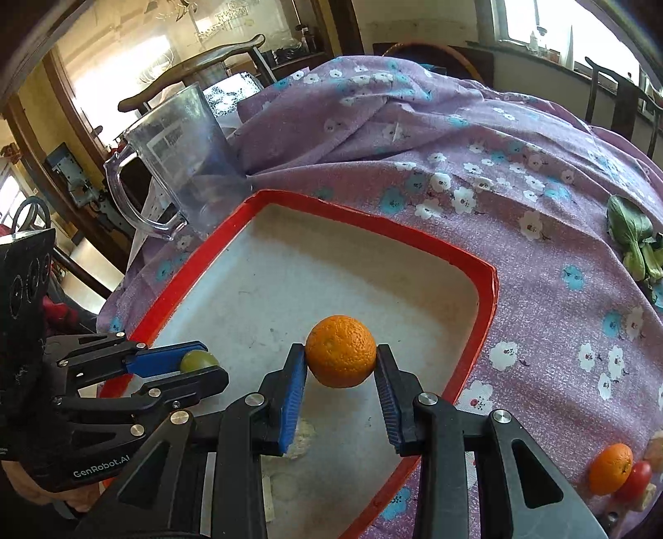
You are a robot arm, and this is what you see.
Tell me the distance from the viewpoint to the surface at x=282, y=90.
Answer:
26.0 centimeters, roughly.
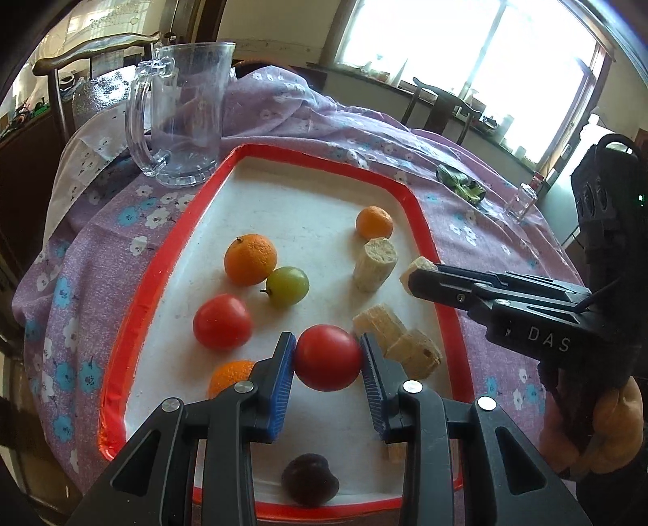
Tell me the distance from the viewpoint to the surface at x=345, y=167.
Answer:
26.8 centimeters, roughly.
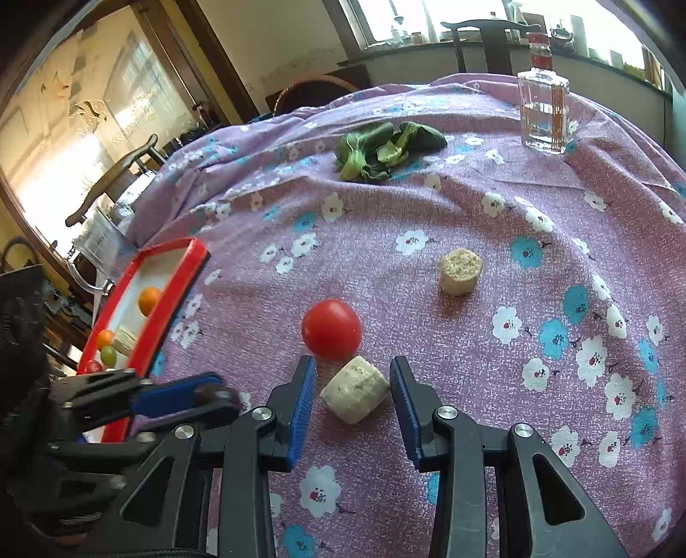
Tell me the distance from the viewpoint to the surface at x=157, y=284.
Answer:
28.7 centimeters, roughly.
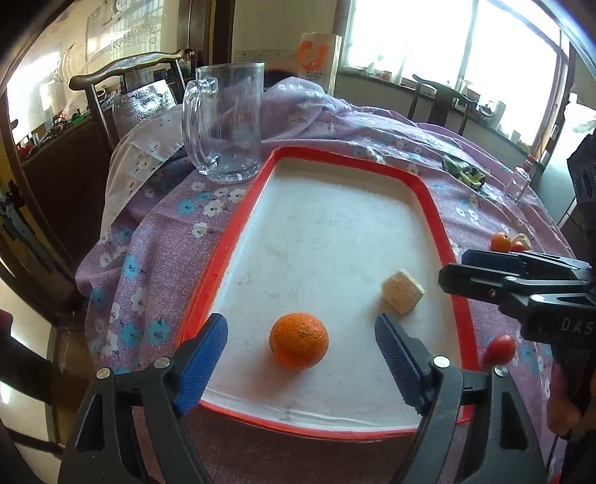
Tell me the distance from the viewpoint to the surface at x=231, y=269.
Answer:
18.7 centimeters, roughly.
